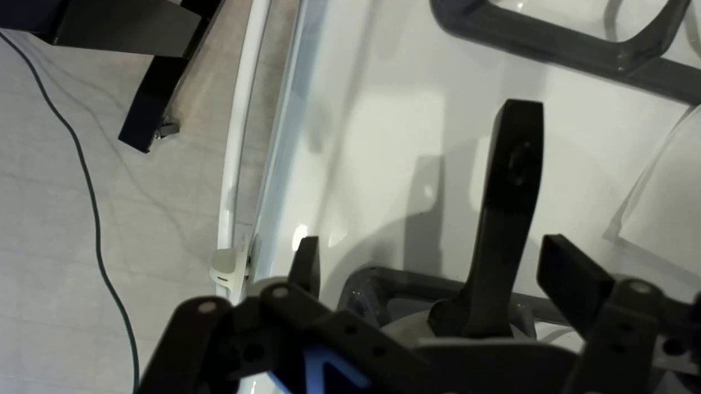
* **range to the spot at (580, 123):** 24 cm
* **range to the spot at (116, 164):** 115 cm
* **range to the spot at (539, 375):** 8 cm
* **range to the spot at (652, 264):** 27 cm
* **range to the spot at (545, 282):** 15 cm
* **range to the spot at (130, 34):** 65 cm
